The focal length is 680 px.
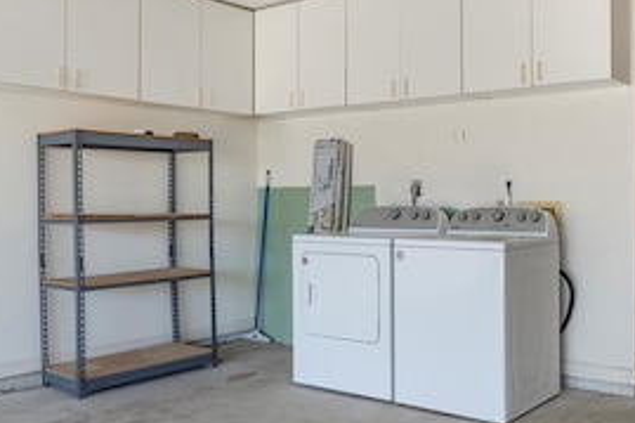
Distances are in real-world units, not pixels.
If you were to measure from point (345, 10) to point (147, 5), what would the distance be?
1.36 m

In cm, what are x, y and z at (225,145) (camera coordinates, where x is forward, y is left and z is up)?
(578, 70, 54)

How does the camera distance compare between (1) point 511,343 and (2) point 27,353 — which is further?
(2) point 27,353

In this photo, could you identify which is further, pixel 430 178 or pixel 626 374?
pixel 430 178

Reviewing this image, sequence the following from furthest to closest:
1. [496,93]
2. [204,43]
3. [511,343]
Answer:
[204,43], [496,93], [511,343]

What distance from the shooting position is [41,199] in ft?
15.5

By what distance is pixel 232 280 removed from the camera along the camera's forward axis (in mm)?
5797

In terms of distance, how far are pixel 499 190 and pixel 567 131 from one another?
61cm

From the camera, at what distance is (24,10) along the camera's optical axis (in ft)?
14.4

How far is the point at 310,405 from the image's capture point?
403cm

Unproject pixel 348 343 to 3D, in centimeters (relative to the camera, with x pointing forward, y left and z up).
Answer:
(415, -22, -80)

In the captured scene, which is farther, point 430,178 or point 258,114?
point 258,114

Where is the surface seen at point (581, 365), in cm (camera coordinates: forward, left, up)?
(400, -166, -96)

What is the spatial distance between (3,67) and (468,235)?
2.89 meters

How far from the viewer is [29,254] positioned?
4.72 m

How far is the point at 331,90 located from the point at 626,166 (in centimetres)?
219

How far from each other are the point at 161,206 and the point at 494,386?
2.92m

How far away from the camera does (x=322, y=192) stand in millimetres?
4575

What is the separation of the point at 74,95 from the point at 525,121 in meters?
2.99

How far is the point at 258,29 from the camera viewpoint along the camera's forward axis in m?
5.61

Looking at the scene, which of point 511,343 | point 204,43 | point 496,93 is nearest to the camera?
point 511,343

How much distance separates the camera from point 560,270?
4024 mm

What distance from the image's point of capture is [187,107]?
5275 millimetres
